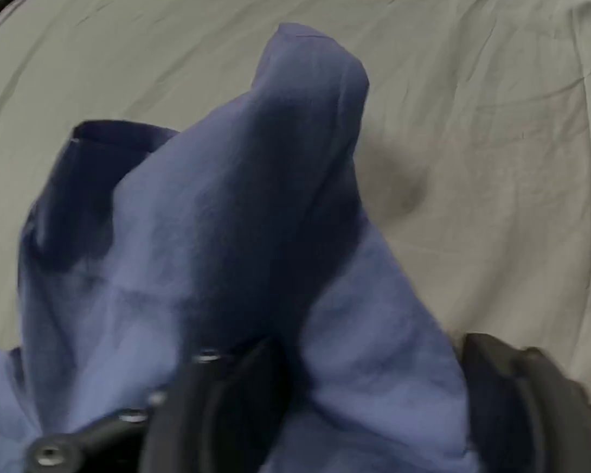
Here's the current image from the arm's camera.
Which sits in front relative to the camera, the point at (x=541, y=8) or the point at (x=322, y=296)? point at (x=322, y=296)
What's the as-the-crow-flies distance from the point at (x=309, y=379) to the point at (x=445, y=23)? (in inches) 9.6
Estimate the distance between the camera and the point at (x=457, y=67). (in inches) 6.0
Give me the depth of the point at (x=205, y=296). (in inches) 3.8
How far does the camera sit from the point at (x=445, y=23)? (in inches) 6.8
